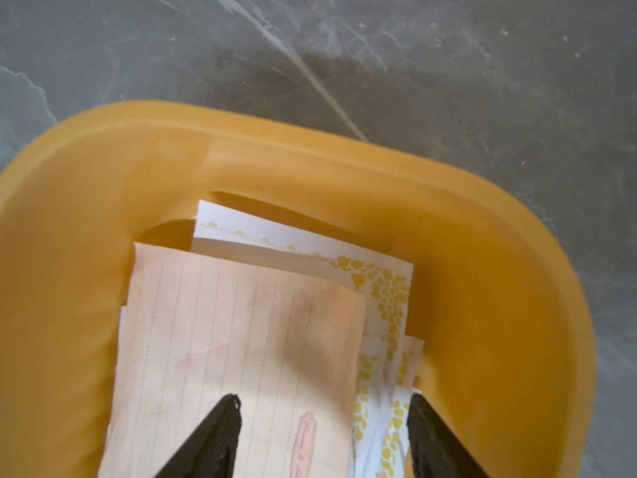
1. Can you confirm the jaws are lined up with the paper at 227,327 to within 0.02 m? Answer yes or no.
No
2. find the forward offset of the paper at 227,327 from the fingertips along the approach axis
0.029 m
3. Up or down in my own frame, to aim at the shallow mustard-yellow plastic tray at 108,182?
Up
4. tcp to the shallow mustard-yellow plastic tray at 108,182 along the approach axis, how far
0.027 m
5. Is the shallow mustard-yellow plastic tray at 108,182 on the gripper's right or left side?
Left
